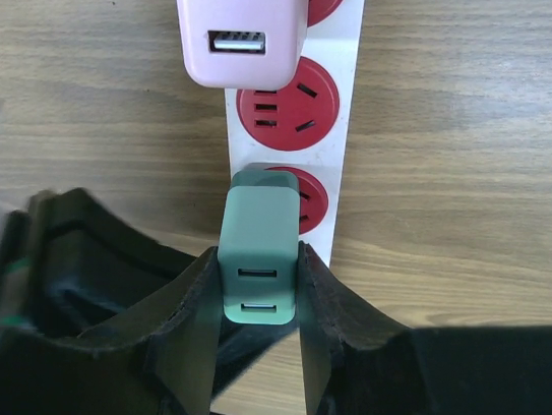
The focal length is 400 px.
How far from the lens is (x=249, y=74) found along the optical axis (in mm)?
92

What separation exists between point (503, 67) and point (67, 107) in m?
0.205

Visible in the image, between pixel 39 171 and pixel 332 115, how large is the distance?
0.646ft

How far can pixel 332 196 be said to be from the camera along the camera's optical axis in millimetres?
168

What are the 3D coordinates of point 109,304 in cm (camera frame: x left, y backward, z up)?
(5.1, -12.3, -3.0)

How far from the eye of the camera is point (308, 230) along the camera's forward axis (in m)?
0.175

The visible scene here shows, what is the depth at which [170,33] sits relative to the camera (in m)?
0.172

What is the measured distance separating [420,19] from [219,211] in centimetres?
13.9

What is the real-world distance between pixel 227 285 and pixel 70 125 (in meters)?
0.146

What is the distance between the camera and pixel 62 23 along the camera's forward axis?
0.595 ft

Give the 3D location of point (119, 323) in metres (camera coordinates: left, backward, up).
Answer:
(0.031, -0.080, -0.023)

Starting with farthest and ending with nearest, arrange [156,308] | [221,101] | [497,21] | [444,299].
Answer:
[444,299] > [221,101] > [497,21] > [156,308]

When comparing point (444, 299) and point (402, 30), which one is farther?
point (444, 299)

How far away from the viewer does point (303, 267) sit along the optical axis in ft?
0.395

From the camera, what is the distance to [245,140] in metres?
0.155

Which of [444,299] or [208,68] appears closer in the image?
[208,68]

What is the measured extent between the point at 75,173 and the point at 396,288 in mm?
202

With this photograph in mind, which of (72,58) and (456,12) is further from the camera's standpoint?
(72,58)

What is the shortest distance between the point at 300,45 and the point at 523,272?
6.95 inches

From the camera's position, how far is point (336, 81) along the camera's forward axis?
0.444ft

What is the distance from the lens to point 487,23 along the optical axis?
142 millimetres

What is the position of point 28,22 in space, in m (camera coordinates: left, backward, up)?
(0.116, -0.185, 0.087)

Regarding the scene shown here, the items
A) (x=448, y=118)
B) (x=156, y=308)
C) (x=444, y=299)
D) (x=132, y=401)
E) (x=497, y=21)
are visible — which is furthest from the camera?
(x=444, y=299)
